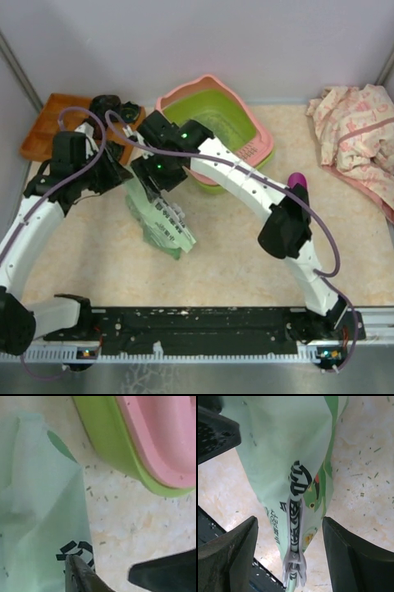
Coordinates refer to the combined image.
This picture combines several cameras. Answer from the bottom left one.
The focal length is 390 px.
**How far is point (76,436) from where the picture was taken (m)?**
0.397 m

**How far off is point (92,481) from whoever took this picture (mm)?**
417 mm

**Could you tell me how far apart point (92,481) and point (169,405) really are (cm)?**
13.2 cm

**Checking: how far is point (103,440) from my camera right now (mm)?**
373 mm

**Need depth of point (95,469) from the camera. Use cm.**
42.0 cm

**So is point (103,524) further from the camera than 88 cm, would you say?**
nope

